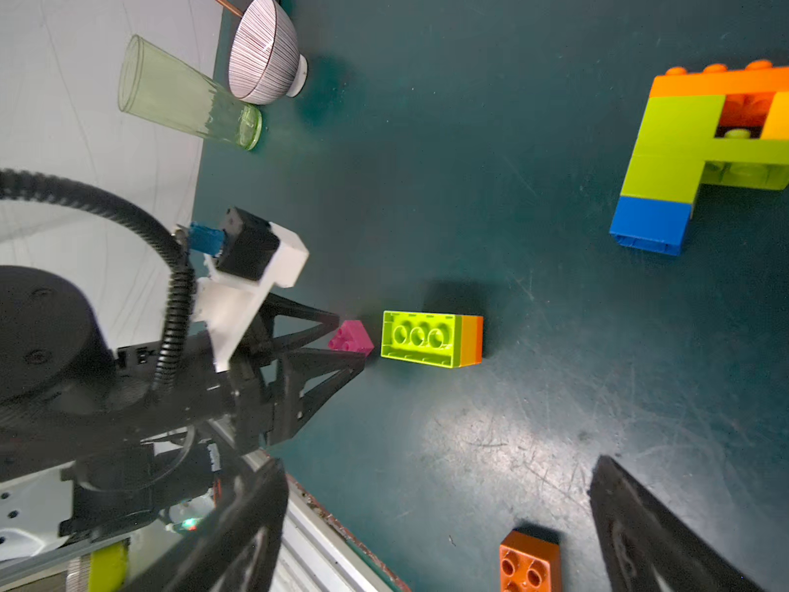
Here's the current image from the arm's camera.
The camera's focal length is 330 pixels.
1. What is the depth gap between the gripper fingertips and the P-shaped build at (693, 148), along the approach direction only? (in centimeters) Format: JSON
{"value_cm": 10.9}
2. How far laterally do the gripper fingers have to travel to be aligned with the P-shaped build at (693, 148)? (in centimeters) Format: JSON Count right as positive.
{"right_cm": 12.3}
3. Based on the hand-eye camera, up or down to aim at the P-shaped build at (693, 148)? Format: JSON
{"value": "up"}
